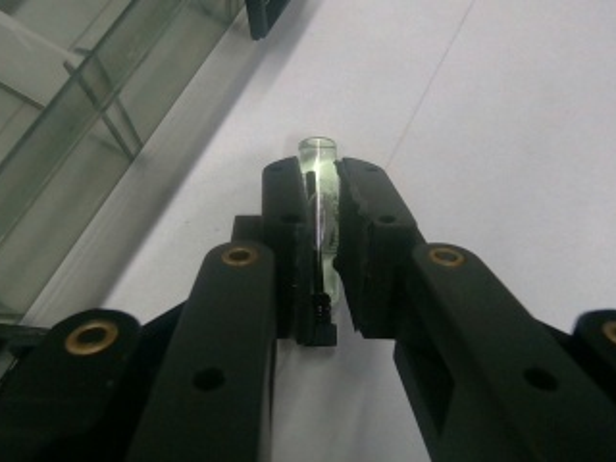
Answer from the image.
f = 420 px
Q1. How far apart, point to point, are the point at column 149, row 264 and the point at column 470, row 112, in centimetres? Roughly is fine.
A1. Just about 10 centimetres.

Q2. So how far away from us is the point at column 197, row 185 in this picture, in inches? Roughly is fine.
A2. Somewhere near 4 inches.

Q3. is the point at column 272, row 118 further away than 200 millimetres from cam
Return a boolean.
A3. false

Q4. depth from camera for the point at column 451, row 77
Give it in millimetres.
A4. Maybe 130 millimetres.

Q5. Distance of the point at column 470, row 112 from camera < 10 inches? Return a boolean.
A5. true

